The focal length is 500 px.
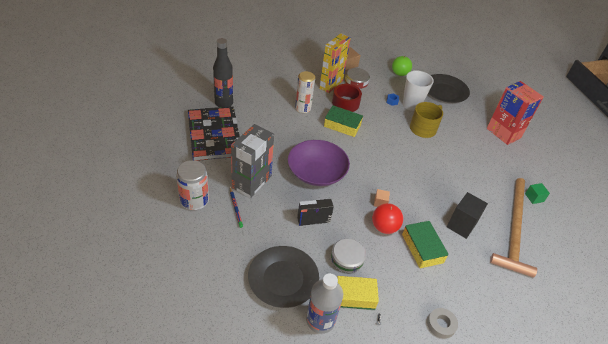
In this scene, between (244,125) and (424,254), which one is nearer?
(424,254)

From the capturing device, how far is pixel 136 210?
132.2 cm

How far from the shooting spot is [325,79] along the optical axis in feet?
5.600

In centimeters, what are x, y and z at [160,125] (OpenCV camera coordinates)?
(-44.2, -14.5, 155.2)

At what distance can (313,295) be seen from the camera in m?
1.057

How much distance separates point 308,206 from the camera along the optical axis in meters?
1.293

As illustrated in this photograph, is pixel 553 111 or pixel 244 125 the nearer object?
pixel 244 125

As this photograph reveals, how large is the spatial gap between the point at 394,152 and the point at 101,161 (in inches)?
34.07

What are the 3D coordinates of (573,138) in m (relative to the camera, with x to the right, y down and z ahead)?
(0.899, -0.111, 1.685)

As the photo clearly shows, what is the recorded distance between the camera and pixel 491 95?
181.0cm

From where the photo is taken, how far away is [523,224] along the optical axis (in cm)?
140.7

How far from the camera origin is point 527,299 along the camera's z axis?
4.073ft

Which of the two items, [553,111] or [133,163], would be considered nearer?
[133,163]

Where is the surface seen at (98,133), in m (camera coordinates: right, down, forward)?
(-0.612, -0.114, 1.503)

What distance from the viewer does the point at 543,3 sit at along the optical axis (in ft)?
7.678

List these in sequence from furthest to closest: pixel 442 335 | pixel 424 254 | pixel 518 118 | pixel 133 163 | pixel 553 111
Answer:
pixel 553 111, pixel 518 118, pixel 133 163, pixel 424 254, pixel 442 335

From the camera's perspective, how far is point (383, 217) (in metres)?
1.295

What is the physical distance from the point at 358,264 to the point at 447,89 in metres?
0.863

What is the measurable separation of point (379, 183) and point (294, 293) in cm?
44.7

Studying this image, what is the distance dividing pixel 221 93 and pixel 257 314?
73.9cm

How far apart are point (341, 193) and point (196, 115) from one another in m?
0.525

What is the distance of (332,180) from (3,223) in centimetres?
85.7

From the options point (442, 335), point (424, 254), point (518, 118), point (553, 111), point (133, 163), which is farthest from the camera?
point (553, 111)
